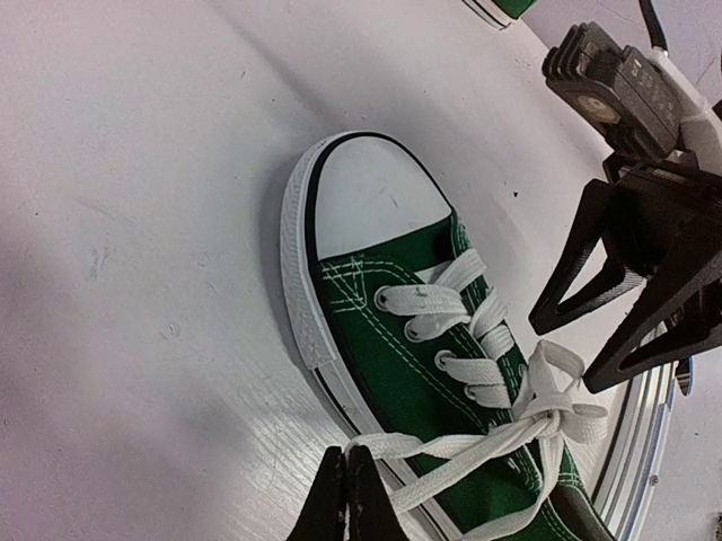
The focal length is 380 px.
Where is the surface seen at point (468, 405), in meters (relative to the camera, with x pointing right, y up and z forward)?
(0.046, -0.056, 0.140)

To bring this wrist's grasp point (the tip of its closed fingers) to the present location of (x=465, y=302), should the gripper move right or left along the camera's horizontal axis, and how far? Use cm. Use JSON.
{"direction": "right", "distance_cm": 4.2}

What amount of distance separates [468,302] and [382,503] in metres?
0.089

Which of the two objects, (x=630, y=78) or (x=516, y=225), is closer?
(x=630, y=78)

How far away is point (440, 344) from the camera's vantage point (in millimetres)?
134

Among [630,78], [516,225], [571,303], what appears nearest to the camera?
[630,78]

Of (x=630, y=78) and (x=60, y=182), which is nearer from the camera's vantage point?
(x=630, y=78)

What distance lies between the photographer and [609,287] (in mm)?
172

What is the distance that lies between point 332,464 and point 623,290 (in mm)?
180

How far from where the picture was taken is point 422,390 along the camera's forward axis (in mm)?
139

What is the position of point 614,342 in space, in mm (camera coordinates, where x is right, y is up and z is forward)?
(101, -30, 122)

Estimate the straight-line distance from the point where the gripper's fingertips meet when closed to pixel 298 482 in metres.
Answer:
0.062

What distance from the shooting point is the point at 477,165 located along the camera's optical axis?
0.843 feet

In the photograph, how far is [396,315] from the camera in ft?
0.455

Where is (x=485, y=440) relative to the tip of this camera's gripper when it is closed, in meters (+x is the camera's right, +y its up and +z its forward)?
(0.043, -0.005, 0.016)

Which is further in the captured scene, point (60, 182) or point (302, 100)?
point (302, 100)

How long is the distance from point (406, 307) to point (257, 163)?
9.9 cm

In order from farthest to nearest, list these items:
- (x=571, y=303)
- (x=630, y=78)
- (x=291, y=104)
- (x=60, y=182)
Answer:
1. (x=291, y=104)
2. (x=571, y=303)
3. (x=60, y=182)
4. (x=630, y=78)

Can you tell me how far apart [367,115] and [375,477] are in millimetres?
200

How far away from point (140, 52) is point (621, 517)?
461mm

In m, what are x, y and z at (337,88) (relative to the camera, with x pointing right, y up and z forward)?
(-0.008, 0.107, 0.219)

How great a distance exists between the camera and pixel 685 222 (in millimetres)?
116

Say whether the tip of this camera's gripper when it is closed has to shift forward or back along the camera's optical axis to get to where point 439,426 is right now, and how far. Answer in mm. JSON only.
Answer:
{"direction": "forward", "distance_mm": 44}

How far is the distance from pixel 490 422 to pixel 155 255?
14.8 cm

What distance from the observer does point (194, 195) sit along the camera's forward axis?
0.515 feet

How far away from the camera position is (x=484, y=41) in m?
0.349

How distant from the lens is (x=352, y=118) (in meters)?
0.215
